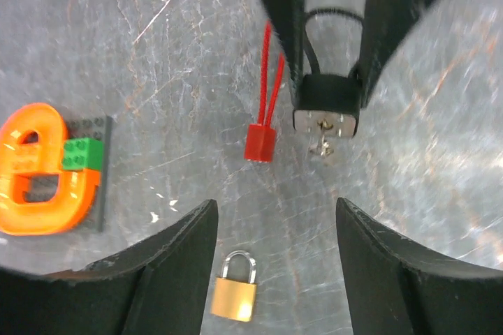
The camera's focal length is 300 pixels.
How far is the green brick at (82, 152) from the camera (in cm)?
31.0
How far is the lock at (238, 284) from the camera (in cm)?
26.2
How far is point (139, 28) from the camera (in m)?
0.36
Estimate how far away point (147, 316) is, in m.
0.07
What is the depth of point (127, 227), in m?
0.31
